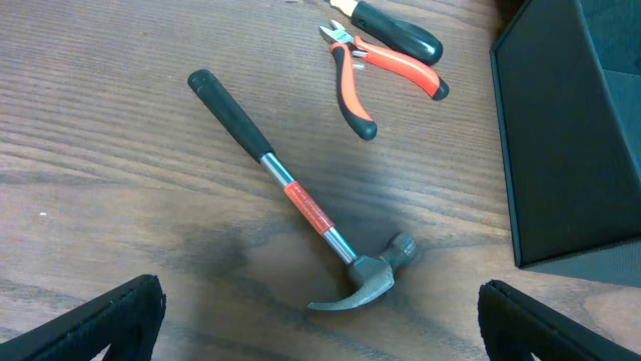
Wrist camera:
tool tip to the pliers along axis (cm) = 19.2
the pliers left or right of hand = right
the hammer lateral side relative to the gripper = right
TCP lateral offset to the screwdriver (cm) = 6.4 right
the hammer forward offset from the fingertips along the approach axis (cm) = 5.8
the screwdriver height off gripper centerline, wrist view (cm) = 6.1 up
